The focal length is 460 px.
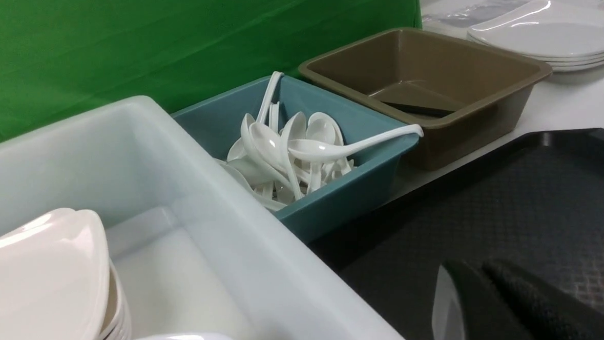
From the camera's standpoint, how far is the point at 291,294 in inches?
12.15

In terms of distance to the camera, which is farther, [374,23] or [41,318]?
[374,23]

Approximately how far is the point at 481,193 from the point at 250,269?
0.323 metres

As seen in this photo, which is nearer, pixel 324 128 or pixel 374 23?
pixel 324 128

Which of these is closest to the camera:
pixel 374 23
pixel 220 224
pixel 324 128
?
pixel 220 224

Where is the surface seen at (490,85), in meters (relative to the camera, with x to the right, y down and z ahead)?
(0.277, -0.124, 0.694)

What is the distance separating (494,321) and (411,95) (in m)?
0.735

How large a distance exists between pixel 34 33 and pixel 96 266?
0.274 metres

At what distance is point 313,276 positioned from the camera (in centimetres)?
29.3

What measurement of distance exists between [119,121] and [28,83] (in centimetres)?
10.6

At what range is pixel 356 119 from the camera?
1.968ft

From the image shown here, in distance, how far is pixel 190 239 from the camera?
55.4 centimetres

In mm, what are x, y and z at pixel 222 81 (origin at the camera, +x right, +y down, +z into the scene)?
(-118, -131, 683)

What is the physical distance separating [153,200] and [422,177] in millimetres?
356

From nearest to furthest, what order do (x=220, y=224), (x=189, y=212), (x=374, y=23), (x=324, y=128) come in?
(x=220, y=224), (x=189, y=212), (x=324, y=128), (x=374, y=23)

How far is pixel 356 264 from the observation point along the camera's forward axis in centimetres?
49.4

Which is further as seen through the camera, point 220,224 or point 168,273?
point 168,273

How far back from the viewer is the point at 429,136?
1.828 ft

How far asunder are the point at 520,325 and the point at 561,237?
0.458 metres

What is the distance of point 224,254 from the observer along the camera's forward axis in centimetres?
43.2

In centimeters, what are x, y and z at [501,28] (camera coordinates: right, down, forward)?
(38.8, -27.6, 91.8)

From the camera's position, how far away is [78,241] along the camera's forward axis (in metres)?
0.495

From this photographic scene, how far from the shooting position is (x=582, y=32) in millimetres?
857
